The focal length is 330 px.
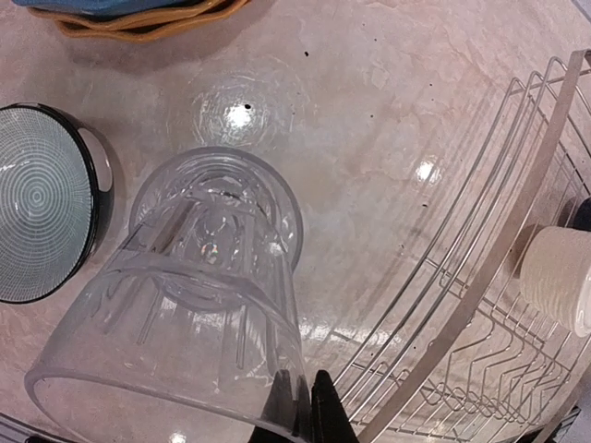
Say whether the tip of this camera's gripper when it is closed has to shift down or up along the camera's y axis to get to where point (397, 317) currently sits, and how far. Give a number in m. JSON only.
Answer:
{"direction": "down", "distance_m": 0.038}

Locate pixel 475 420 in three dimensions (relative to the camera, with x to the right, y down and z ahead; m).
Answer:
(0.264, 0.293, 0.370)

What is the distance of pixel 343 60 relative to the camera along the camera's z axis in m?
0.229

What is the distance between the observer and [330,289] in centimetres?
26.7

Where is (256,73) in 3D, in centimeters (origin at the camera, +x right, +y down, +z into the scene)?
(-2.9, -10.8, 21.8)

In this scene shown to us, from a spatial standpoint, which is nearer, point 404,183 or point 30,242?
point 30,242

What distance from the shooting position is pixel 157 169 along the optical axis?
0.718 ft

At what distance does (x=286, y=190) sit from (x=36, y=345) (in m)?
0.276

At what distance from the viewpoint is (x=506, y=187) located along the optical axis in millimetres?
286

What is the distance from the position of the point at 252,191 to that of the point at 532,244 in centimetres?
28.0

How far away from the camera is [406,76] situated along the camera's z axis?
0.791 feet

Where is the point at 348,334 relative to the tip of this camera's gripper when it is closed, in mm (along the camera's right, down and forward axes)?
(46, 51, 187)

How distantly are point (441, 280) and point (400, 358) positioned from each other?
0.089m

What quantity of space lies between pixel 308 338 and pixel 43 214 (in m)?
0.233

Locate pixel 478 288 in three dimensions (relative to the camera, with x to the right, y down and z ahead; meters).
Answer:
(0.106, 0.038, 0.167)

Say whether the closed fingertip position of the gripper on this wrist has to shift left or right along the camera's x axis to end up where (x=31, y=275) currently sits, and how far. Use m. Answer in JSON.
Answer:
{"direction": "left", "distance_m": 0.166}

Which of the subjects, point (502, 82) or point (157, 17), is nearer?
point (157, 17)

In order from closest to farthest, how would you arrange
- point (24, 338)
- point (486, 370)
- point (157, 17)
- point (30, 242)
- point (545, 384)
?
point (157, 17), point (30, 242), point (24, 338), point (486, 370), point (545, 384)

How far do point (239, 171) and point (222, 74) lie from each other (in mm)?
72

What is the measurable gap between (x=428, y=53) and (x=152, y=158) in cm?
24.0

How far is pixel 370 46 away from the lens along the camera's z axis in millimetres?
230

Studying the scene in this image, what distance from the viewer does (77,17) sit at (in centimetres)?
11.8

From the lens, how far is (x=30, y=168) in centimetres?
16.2

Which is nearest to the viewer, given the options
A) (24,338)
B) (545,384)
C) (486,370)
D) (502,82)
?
(24,338)

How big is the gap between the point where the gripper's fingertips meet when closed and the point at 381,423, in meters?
0.121

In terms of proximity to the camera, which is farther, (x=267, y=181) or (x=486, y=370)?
(x=486, y=370)

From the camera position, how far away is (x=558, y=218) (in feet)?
1.039
